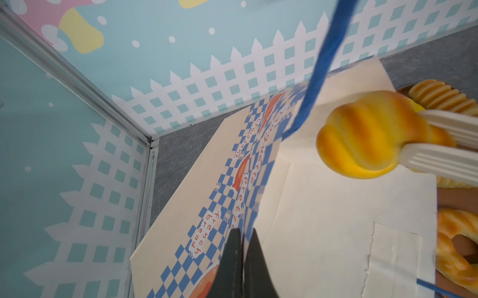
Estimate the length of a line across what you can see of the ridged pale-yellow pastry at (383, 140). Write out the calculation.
Physical size ≈ 5.3 cm
Endpoints: (365, 95), (394, 167)
Size in pixels = sqrt((394 - 365)^2 + (167 - 95)^2) = 78 px
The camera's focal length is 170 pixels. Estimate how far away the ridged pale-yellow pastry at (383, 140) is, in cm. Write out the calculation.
Depth = focal length * physical size / size in pixels = 170 * 5.3 / 78 = 11.6 cm
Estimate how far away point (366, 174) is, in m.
0.12
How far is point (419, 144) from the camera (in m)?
0.10
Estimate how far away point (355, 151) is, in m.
0.12
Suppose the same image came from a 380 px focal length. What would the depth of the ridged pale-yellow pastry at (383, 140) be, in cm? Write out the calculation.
Depth = focal length * physical size / size in pixels = 380 * 5.3 / 78 = 25.8 cm
